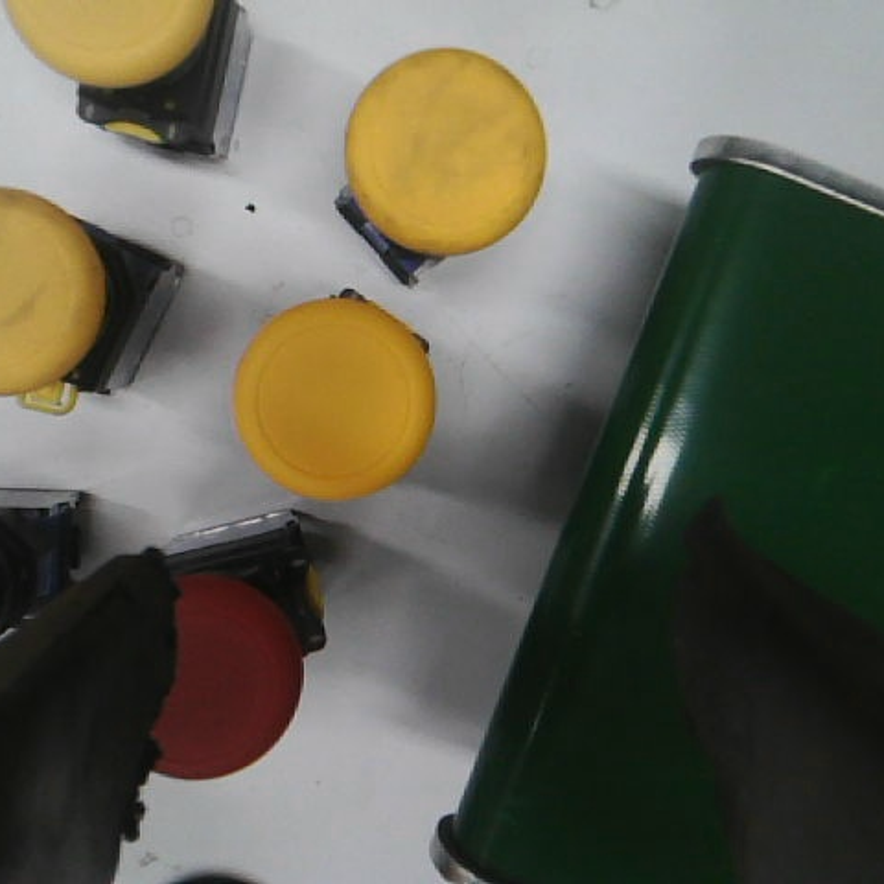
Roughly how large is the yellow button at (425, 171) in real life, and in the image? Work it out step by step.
Physical span ≈ 3.7 cm
Opposite edges: (374, 223), (516, 81)
Apparent span = √((516 - 374)² + (223 - 81)²) = 201 px
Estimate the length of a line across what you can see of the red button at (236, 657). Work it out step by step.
Physical span ≈ 3.6 cm
Opposite edges: (217, 776), (248, 585)
Apparent span = √((248 - 217)² + (776 - 585)²) = 193 px
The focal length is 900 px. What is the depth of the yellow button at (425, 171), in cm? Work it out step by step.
Depth = focal length · physical span / apparent span = 900 · 3.7 / 201 = 16.6 cm
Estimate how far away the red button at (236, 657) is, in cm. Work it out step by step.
Depth = focal length · physical span / apparent span = 900 · 3.6 / 193 = 16.8 cm
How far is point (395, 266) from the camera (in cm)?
22.6
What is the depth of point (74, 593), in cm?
10.6
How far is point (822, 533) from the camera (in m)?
0.184
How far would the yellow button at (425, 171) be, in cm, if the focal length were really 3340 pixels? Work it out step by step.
Depth = focal length · physical span / apparent span = 3340 · 3.7 / 201 = 61.5 cm
